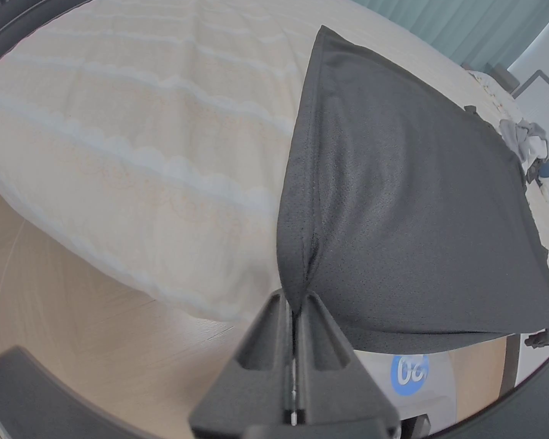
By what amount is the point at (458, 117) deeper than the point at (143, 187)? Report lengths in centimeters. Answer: 11.5 cm
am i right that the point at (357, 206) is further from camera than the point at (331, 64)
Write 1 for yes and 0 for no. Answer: 0
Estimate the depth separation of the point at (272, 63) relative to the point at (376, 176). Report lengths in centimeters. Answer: 2.9 cm
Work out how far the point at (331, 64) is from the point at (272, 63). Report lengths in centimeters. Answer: 7.8 cm
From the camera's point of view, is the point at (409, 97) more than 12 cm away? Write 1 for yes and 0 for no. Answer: 1
